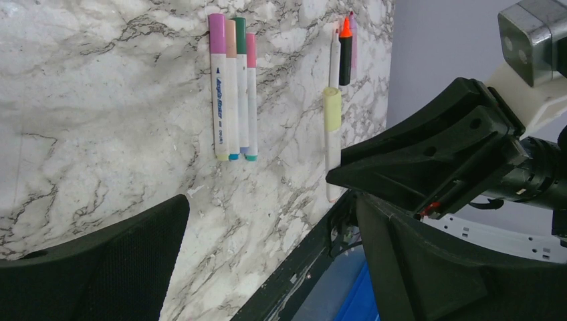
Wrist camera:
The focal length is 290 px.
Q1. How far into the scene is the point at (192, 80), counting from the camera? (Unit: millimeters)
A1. 231 mm or so.

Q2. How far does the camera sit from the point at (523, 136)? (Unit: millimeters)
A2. 187 mm or so.

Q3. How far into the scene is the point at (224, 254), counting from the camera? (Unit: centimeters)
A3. 30.4 cm or so.

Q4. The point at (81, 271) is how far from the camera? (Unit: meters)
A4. The depth is 0.070 m.

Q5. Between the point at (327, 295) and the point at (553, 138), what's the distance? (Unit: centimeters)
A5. Best guess: 55.5 cm.

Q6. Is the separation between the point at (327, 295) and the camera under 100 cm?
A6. yep

